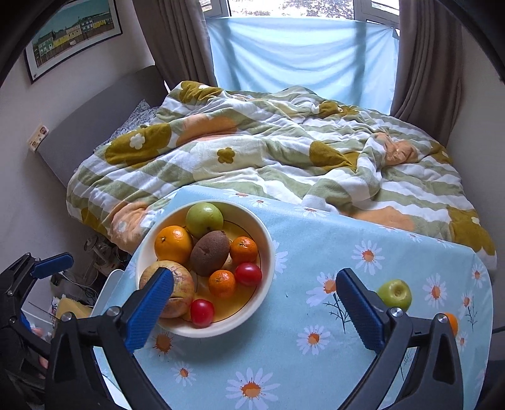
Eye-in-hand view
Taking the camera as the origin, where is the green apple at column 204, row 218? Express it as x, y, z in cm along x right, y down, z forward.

-6.6, 0.4, 26.0

